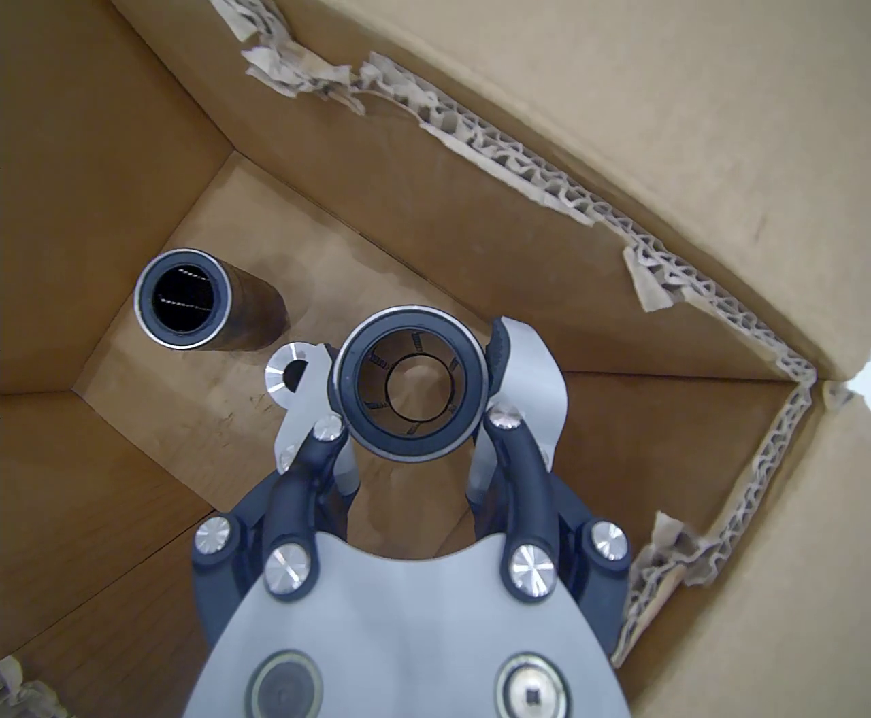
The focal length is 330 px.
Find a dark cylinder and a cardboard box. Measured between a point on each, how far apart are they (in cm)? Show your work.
Dark cylinder: at (192, 300), depth ≈ 18.1 cm
Cardboard box: at (639, 183), depth ≈ 6.9 cm
Gap across the image ≈ 17.9 cm
Depth gap = 18.1 - 6.9 = 11.2 cm
Straight-line distance = √(gap across the image² + depth gap²) = √(17.9² + 11.2²) = 21.1 cm
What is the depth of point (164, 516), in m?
0.188
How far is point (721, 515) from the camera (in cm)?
7.4
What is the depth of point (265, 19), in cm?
8.4
